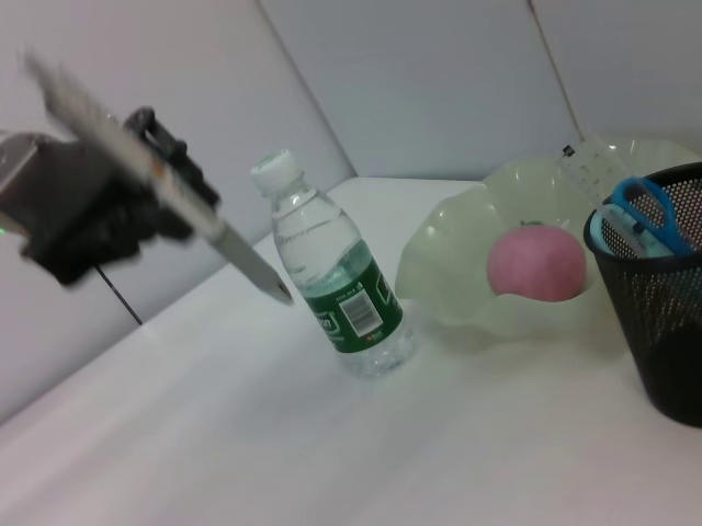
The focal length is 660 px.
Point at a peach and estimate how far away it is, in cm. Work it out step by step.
Pixel: (534, 264)
Endpoints: (489, 258), (586, 266)
Span in the image = √((586 - 489)² + (266 - 258)²) = 97 px
Real span ≈ 6.3 cm
Distance from the camera = focal length · real span / span in the image = 660 · 6.3 / 97 = 42.9 cm
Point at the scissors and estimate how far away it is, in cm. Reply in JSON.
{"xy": [649, 209], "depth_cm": 33.7}
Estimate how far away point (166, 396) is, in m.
0.636
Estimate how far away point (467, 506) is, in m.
0.354
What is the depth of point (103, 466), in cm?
57.6
